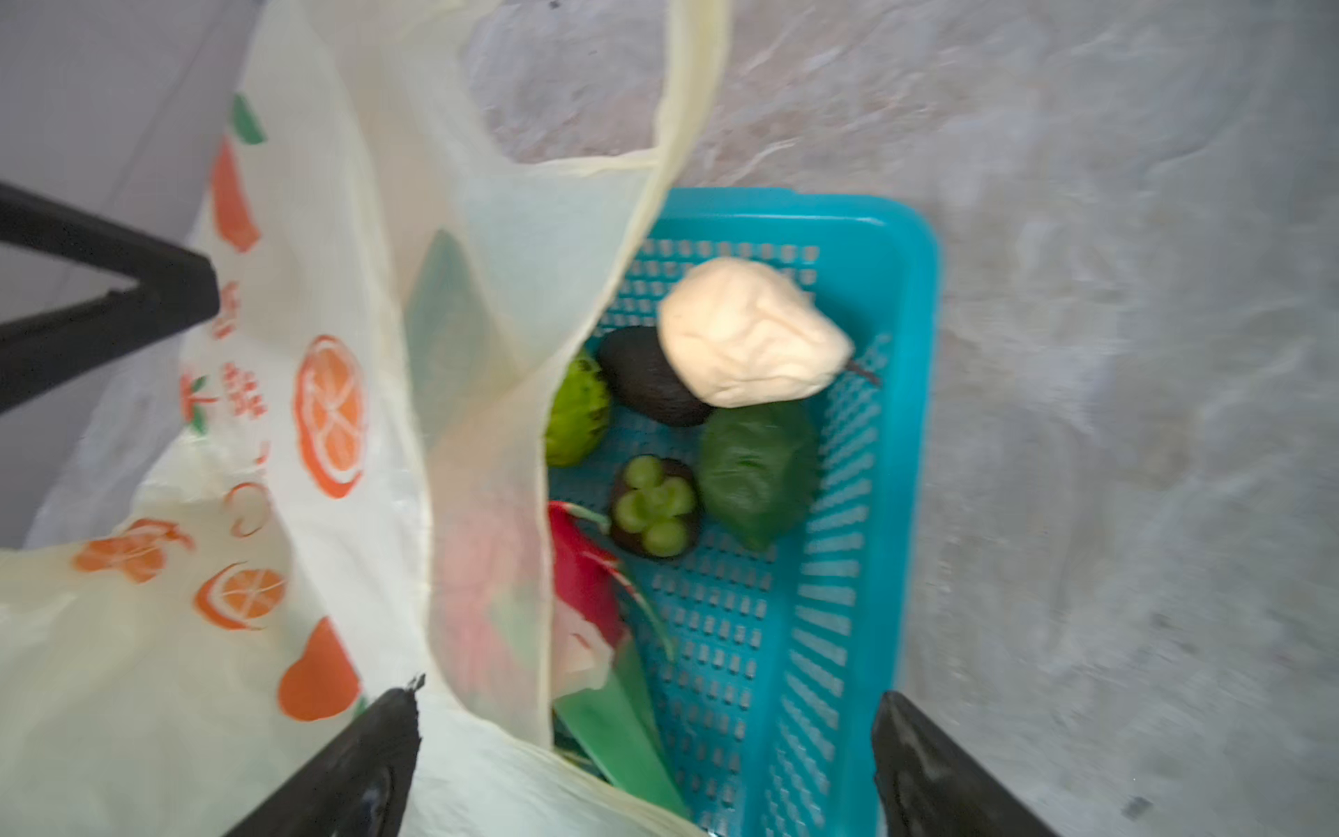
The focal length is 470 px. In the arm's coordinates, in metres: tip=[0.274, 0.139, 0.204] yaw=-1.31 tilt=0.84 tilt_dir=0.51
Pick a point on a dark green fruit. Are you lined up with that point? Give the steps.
Dark green fruit: pixel (648, 388)
Where the gripper would land if lowered straight down: (745, 644)
Offset right in the image ≈ -0.044 m
Offset up in the image ≈ 0.130 m
Image right, in the arm's axes = (cos(yaw), sin(yaw)) = (cos(-1.31), sin(-1.31)) = (0.258, -0.966)
Image up, in the arm's axes = (-sin(yaw), cos(yaw)) = (0.966, 0.258)
Move = offset right × image right + offset up × image up = -0.044 × (0.258, -0.966) + 0.130 × (0.966, 0.258) = (0.114, 0.076) m
Goal = tip + move = (0.274, 0.139) + (0.114, 0.076) = (0.388, 0.215) m
Distance to move = √(0.114² + 0.076²) = 0.137 m
Lined up (within 0.02 m)? 0.137 ≥ 0.02, so no
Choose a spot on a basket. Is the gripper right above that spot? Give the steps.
Basket: pixel (783, 620)
Where the gripper would land if lowered straight down: (745, 644)
Offset right in the image ≈ 0.022 m
Offset up in the image ≈ 0.012 m
Image right, in the arm's axes = (cos(yaw), sin(yaw)) = (cos(-1.31), sin(-1.31)) = (0.258, -0.966)
Image up, in the arm's axes = (-sin(yaw), cos(yaw)) = (0.966, 0.258)
Move = offset right × image right + offset up × image up = 0.022 × (0.258, -0.966) + 0.012 × (0.966, 0.258) = (0.017, -0.018) m
Goal = tip + move = (0.274, 0.139) + (0.017, -0.018) = (0.291, 0.121) m
Distance to move = √(0.017² + (-0.018)²) = 0.025 m
Lined up (within 0.02 m)? 0.025 ≥ 0.02, so no
